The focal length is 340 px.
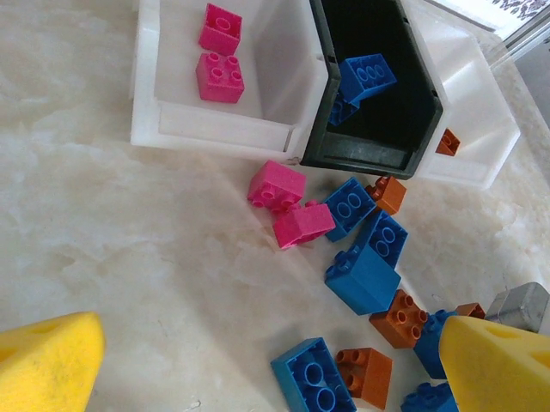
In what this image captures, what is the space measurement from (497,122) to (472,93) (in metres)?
0.05

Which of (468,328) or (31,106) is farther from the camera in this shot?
(31,106)

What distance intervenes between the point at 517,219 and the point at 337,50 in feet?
1.03

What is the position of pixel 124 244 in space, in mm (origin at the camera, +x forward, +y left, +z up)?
(205, 88, -22)

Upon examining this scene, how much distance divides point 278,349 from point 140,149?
165 millimetres

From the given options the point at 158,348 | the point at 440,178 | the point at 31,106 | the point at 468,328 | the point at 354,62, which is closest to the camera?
the point at 468,328

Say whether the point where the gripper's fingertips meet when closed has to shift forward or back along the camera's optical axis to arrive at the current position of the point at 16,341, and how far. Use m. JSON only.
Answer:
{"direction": "back", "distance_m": 0.020}

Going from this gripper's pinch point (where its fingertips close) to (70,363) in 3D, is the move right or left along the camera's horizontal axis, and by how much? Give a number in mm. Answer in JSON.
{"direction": "left", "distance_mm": 48}

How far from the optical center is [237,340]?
0.21 m

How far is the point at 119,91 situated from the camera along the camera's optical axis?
9.62 inches

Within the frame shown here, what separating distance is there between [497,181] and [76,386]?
0.51 metres

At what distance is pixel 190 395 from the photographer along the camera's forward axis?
18.9 cm

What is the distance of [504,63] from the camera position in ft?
2.08

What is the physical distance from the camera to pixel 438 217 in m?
0.36

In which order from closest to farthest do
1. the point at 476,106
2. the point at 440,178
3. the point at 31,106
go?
1. the point at 31,106
2. the point at 440,178
3. the point at 476,106

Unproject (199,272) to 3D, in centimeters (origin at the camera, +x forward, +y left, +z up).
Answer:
(21.9, 4.5, -4.1)

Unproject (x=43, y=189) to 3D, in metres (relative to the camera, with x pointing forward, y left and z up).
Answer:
(0.197, 0.133, 0.012)

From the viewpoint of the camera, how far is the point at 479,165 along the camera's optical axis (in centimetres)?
34.4

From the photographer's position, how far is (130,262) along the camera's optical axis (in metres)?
0.20

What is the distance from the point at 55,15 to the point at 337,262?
280 millimetres

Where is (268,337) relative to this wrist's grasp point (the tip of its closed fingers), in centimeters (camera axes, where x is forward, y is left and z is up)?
(12.9, 0.1, -5.1)

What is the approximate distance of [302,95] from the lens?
0.24 m

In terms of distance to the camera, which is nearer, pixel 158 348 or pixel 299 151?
pixel 158 348

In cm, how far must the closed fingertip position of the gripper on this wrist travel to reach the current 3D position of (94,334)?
4.8

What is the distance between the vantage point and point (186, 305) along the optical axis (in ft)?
0.68

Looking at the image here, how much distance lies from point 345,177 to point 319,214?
0.09 m

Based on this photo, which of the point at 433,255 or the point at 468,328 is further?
the point at 433,255
